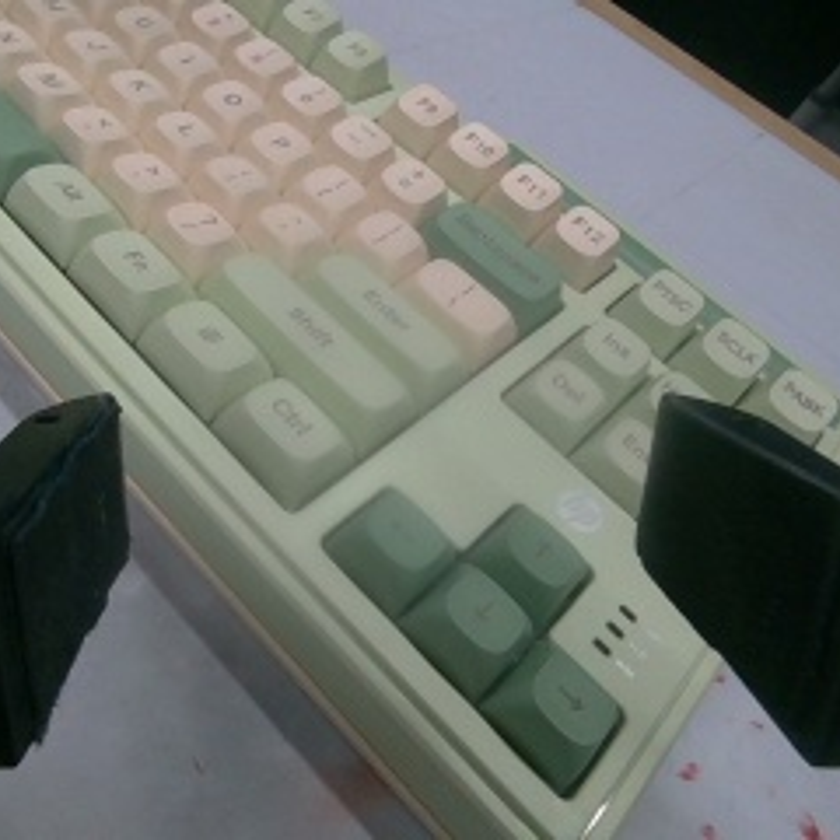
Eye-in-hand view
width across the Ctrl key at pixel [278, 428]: 0.022m.
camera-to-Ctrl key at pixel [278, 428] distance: 0.139m.
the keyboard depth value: 0.174m.
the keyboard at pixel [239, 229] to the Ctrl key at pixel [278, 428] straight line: 0.058m.
